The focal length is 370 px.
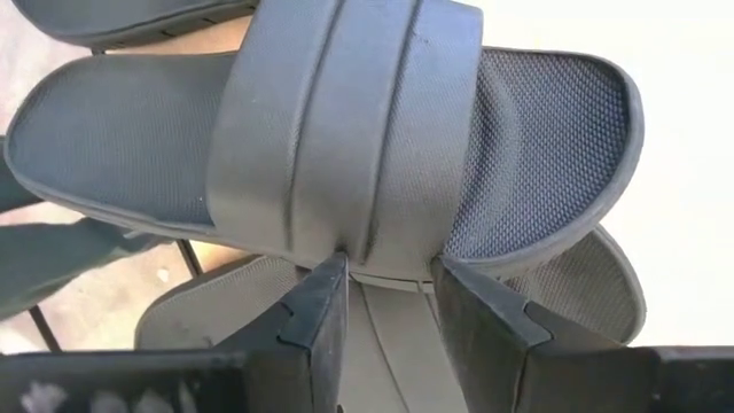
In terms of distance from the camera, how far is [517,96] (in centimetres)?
13.6

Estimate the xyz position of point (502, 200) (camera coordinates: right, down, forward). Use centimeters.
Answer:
(4.7, -0.1, 12.7)

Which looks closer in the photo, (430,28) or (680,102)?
(430,28)

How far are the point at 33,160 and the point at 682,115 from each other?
0.394 meters

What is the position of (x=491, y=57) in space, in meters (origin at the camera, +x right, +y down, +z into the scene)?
(0.048, -0.055, 0.139)

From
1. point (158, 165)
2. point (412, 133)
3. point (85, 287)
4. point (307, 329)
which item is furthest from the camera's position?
point (85, 287)

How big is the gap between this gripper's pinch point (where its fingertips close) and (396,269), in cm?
1.8

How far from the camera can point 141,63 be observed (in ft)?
0.572

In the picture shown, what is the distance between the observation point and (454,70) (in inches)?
4.79

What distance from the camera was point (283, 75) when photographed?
0.122 metres

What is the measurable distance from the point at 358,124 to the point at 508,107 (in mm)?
56

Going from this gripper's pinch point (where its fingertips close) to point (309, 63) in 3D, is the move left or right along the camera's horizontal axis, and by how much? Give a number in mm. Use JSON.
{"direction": "left", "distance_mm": 28}

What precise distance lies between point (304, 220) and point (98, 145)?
4.25 inches

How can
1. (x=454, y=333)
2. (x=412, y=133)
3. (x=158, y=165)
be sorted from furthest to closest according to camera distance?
(x=158, y=165), (x=412, y=133), (x=454, y=333)

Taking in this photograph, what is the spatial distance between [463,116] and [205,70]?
118mm

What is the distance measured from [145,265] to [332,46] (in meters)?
1.625

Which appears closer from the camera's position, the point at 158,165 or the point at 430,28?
the point at 430,28

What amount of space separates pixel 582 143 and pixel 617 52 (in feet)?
0.657

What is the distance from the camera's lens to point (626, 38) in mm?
266

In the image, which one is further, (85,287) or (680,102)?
(85,287)

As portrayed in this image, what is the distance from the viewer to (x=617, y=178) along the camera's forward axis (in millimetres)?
122

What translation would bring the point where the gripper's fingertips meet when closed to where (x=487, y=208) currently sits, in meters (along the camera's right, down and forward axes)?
(0.032, -0.017, 0.017)

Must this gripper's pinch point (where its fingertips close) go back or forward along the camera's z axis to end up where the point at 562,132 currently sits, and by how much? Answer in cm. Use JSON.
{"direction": "forward", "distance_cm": 2.2}

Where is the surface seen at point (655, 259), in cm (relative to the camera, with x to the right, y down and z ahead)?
(23.3, 4.4, 29.4)

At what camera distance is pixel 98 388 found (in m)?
0.034

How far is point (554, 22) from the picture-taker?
0.274 metres

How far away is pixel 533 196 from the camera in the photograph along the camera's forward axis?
0.126 metres
